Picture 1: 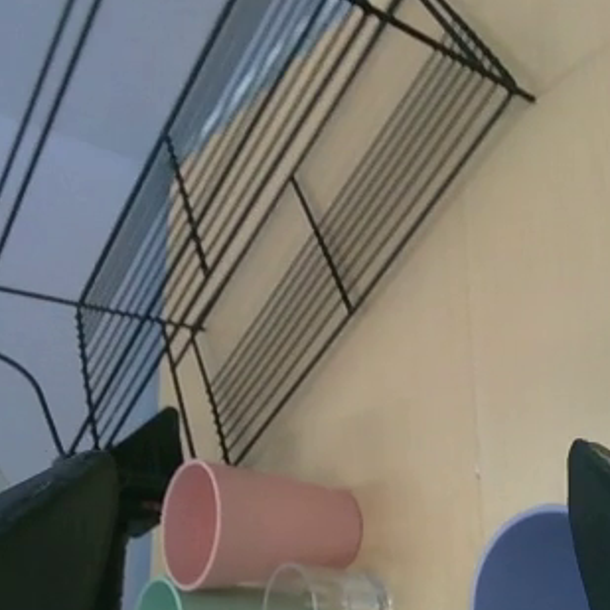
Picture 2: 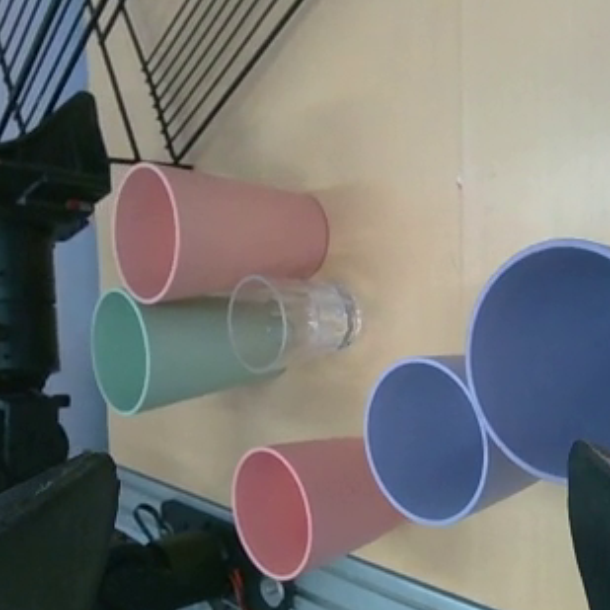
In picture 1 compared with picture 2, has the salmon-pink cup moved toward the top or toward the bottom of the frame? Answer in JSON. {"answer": "toward the bottom"}
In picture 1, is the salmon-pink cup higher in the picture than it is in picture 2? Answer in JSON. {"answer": "no"}
